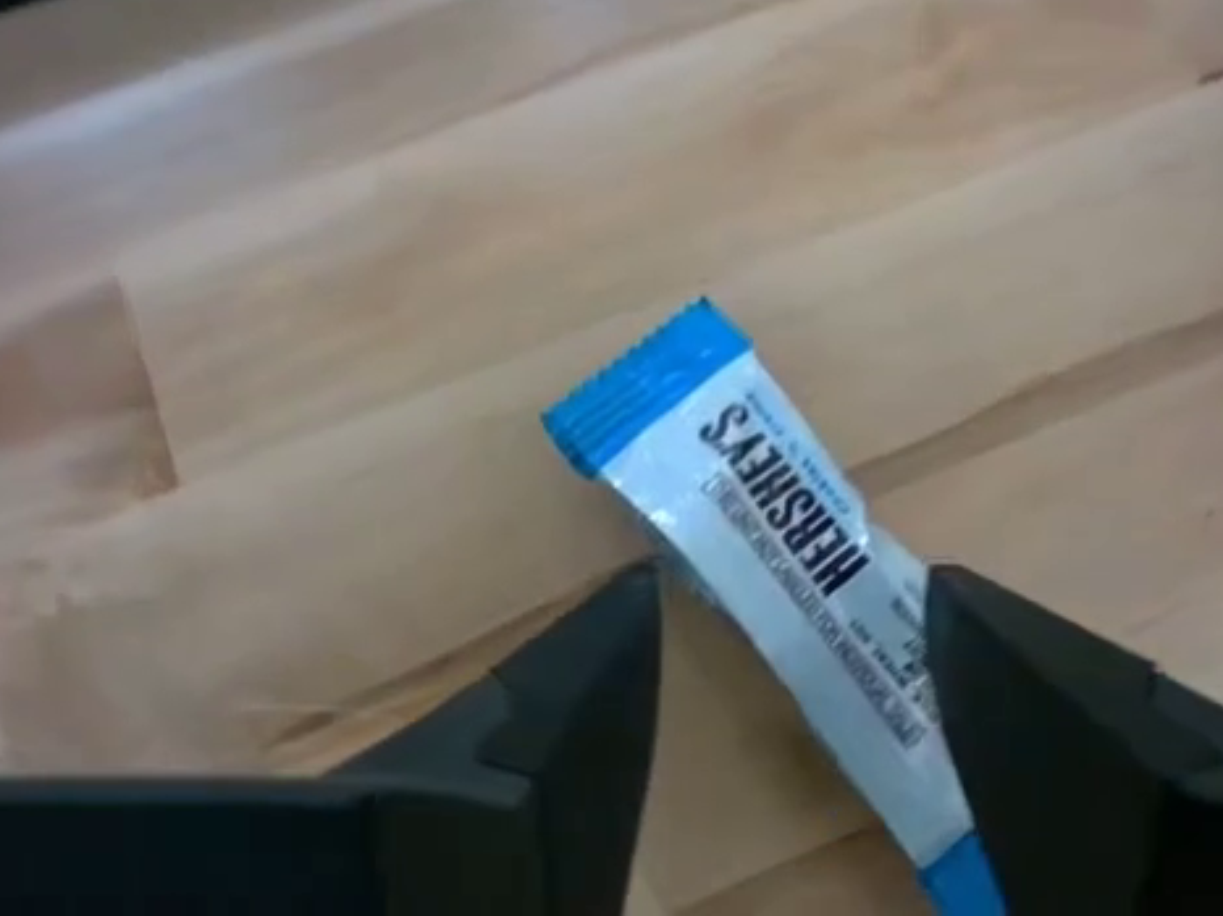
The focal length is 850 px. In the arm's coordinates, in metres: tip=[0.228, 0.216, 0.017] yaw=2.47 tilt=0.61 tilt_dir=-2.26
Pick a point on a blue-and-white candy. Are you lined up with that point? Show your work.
Blue-and-white candy: at (780, 539)
Where the gripper would land if lowered straight down: (792, 604)
Offset right in the picture ≈ -0.001 m
Offset up in the picture ≈ 0.009 m
Picture right, in the arm's axes = (cos(yaw), sin(yaw)) = (cos(2.47), sin(2.47)) = (-0.783, 0.622)
Picture up, in the arm's axes = (-sin(yaw), cos(yaw)) = (-0.622, -0.783)
Move = offset right * picture right + offset up * picture up = -0.001 * (-0.783, 0.622) + 0.009 * (-0.622, -0.783) = (-0.005, -0.008) m
New position = tip + move = (0.228, 0.216) + (-0.005, -0.008) = (0.223, 0.208) m
Length of the move = sqrt((-0.005)^2 + (-0.008)^2) = 0.009 m
Lined up (within 0.02 m)? 0.009 < 0.02, so yes
